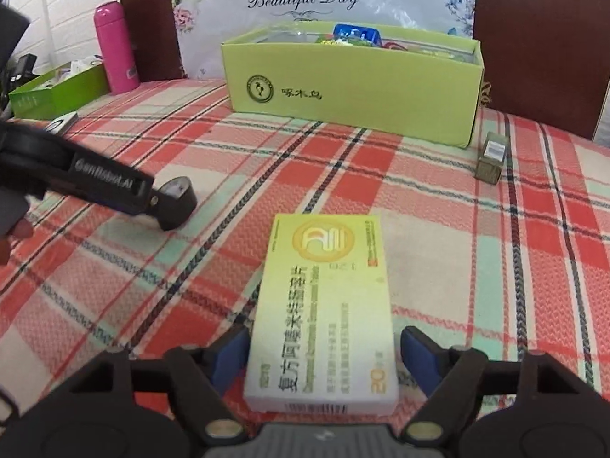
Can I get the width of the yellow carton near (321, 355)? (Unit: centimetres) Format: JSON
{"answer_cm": 5.5}

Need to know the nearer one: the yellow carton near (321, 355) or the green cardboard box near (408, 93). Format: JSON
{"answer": "yellow carton"}

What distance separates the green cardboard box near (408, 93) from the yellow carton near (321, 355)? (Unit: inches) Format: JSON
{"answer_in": 10.3}

